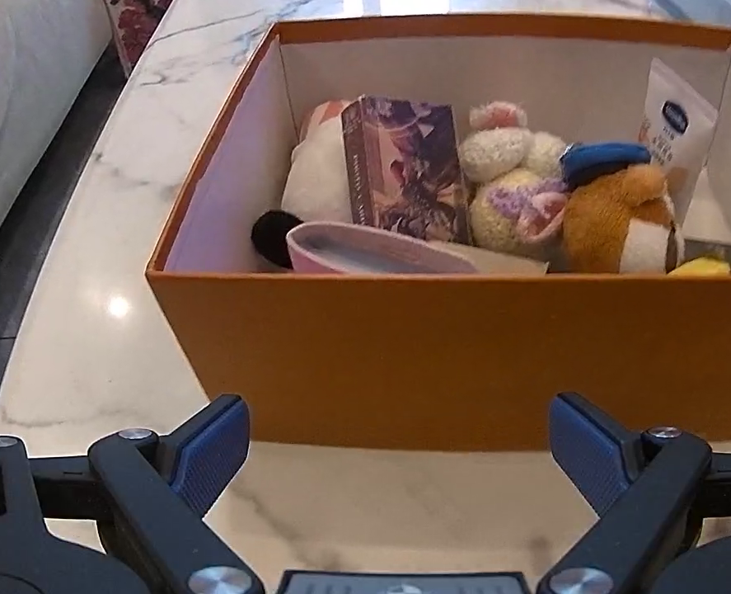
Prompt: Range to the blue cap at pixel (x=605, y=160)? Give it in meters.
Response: 0.233 m from the camera.

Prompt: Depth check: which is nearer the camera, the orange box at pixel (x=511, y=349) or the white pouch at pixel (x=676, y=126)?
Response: Closer: the orange box

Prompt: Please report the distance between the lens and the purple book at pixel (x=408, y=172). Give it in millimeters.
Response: Roughly 269 mm.

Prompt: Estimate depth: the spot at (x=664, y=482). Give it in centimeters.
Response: The depth is 7.8 cm.

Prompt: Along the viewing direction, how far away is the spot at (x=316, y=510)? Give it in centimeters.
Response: Close to 23.9 cm.

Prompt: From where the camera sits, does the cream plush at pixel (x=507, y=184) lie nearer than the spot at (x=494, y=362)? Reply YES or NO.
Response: NO.

